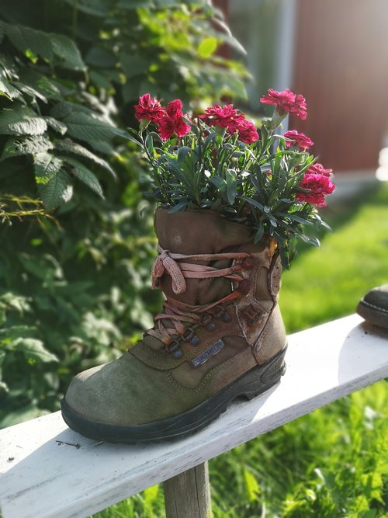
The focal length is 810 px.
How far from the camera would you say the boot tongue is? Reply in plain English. It's about 0.966 m away.
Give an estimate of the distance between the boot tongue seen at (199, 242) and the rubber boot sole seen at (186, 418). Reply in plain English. ~0.206 m
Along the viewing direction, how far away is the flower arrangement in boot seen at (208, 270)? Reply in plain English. It's roughly 0.971 m from the lens.
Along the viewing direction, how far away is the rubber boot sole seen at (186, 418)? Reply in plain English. It's 0.953 m away.
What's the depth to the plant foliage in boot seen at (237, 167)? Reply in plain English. 0.978 m.
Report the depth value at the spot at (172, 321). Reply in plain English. About 0.997 m.
